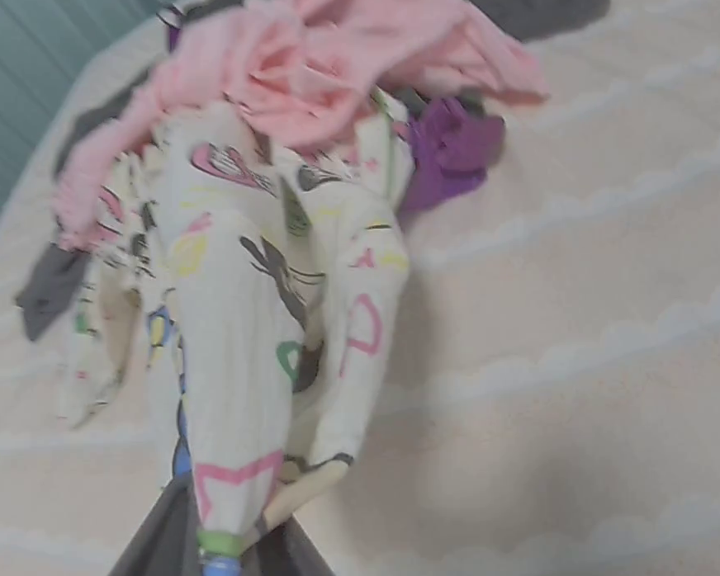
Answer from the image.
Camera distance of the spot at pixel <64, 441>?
0.245 m
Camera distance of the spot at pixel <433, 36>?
0.260 m
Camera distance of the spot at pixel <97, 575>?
0.184 m
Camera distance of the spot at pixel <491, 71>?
0.272 m
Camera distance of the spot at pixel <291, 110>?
0.251 m
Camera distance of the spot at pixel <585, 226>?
0.221 m
